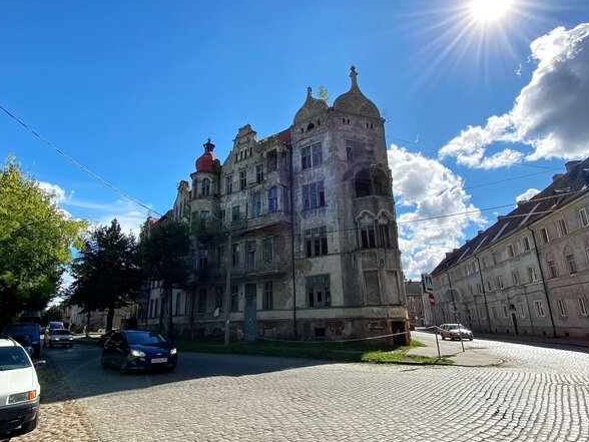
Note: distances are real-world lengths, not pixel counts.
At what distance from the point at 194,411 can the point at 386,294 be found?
61.2 ft

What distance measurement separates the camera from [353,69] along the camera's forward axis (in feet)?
100

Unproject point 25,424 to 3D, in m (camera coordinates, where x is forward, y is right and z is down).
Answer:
(6.37, -4.83, 3.64)

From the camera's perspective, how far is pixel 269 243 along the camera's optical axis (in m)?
30.3

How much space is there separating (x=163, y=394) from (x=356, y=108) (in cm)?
2536

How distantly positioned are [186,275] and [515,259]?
33.7m

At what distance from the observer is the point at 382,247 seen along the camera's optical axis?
25.5 meters

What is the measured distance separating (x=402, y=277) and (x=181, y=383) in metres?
17.8

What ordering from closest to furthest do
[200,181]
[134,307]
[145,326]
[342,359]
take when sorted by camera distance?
[342,359] → [200,181] → [145,326] → [134,307]

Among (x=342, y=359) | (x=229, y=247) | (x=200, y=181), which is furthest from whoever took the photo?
(x=200, y=181)

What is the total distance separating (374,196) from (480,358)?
1234 centimetres

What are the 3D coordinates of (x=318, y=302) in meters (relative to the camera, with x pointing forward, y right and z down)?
(26.52, 1.64, 5.83)

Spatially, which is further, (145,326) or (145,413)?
(145,326)

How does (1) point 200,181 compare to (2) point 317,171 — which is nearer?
(2) point 317,171

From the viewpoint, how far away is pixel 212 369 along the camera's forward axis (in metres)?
14.5

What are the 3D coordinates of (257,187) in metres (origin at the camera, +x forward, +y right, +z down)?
(31.77, -3.23, -2.86)

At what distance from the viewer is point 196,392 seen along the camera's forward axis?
977cm

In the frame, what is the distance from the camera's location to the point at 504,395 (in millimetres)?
8952

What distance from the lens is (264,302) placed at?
95.8 ft

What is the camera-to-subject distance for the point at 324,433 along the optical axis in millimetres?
6037

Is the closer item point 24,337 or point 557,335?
point 24,337

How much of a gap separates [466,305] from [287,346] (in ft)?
130

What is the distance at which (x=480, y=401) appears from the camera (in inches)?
329
